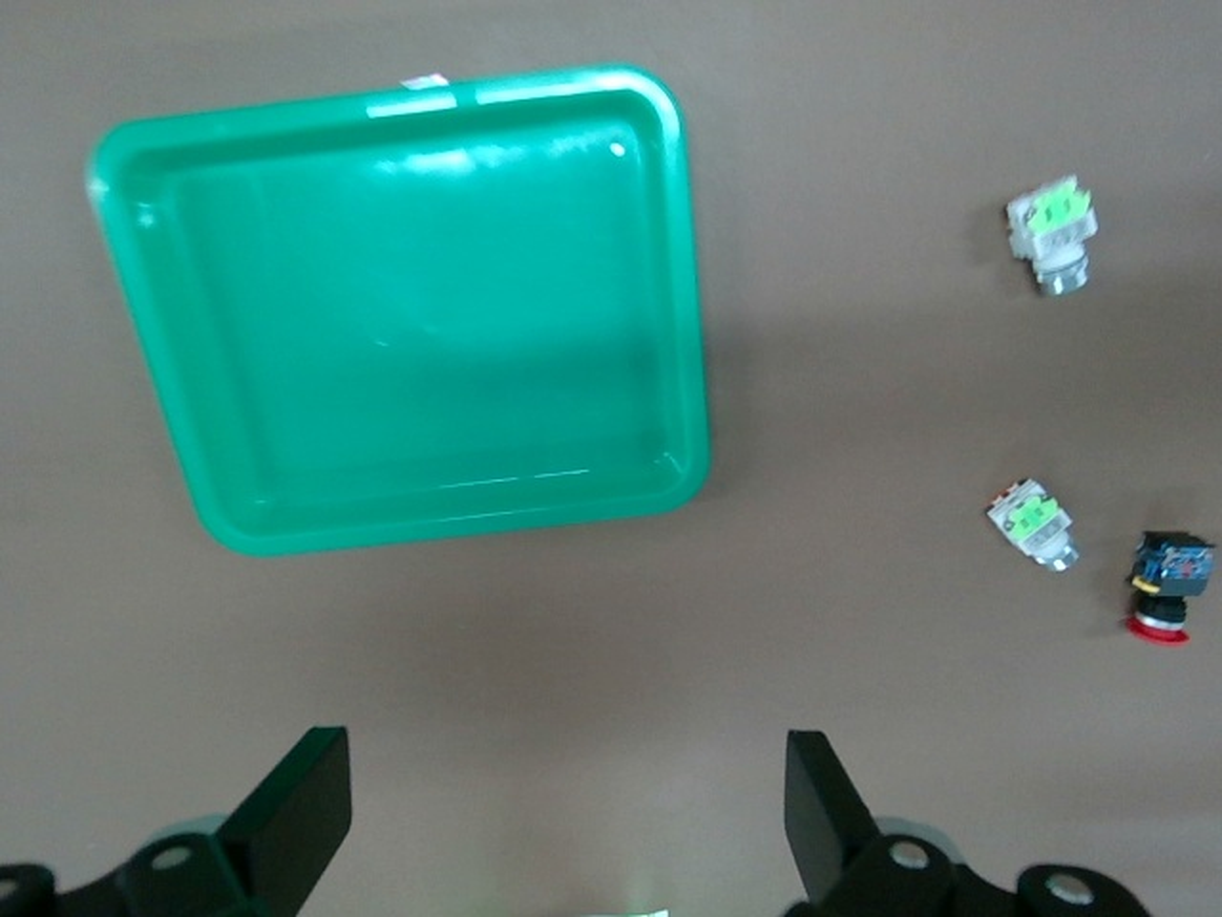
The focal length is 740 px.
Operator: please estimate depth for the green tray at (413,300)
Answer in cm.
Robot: ~46.1 centimetres
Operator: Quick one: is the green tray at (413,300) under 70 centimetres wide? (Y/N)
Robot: Y
